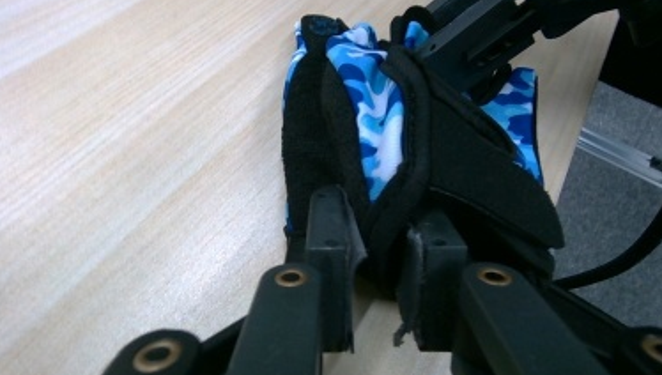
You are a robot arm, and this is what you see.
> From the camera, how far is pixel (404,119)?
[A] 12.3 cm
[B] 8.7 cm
B
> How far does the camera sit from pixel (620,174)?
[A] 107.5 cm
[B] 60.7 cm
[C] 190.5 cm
A
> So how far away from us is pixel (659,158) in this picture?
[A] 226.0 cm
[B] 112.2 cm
B
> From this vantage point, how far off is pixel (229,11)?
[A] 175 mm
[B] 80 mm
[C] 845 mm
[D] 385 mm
A
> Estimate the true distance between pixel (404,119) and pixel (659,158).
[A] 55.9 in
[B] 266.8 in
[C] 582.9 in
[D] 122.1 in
A
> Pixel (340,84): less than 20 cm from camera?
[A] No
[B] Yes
B
